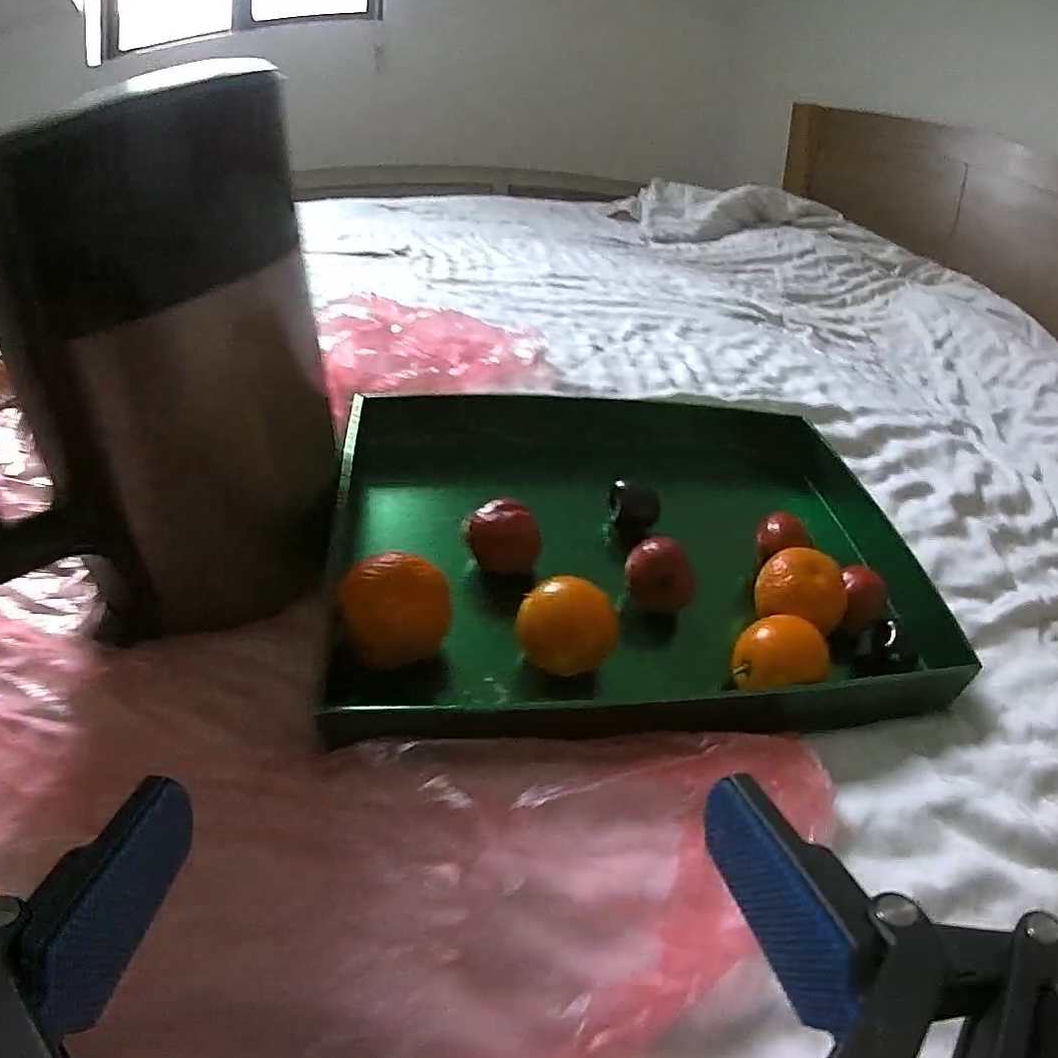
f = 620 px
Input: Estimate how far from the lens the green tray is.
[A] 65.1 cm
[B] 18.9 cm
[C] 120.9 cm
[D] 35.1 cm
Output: D
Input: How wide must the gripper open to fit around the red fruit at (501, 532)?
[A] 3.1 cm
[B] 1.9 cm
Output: A
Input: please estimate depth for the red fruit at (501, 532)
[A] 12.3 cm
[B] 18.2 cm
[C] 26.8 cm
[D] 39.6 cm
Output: C
